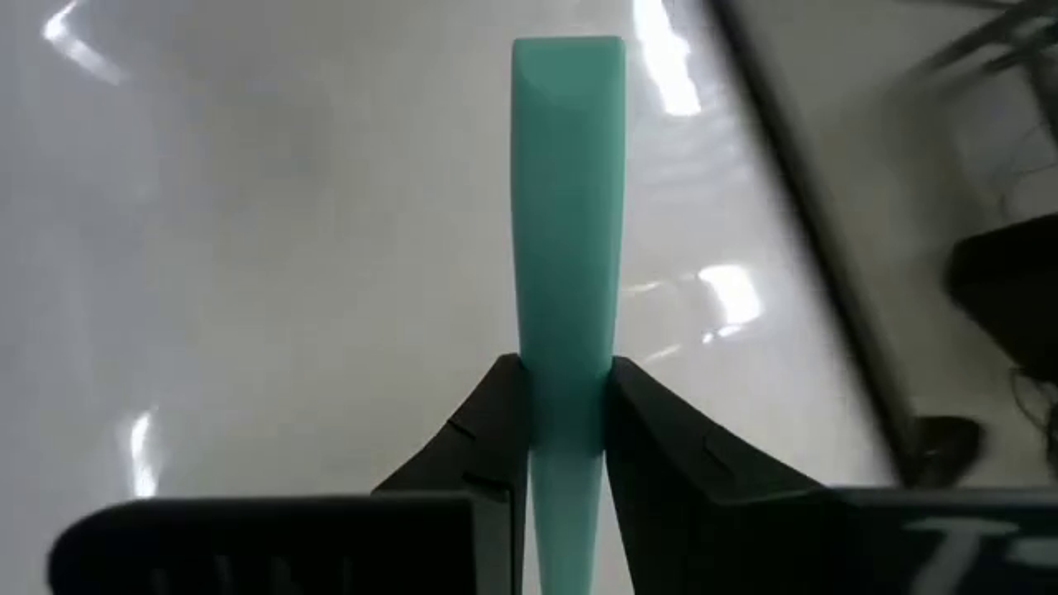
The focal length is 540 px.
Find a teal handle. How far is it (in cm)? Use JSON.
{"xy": [567, 88], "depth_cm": 7.9}
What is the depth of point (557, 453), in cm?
10.3
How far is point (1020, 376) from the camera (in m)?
2.12
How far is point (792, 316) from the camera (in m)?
0.37
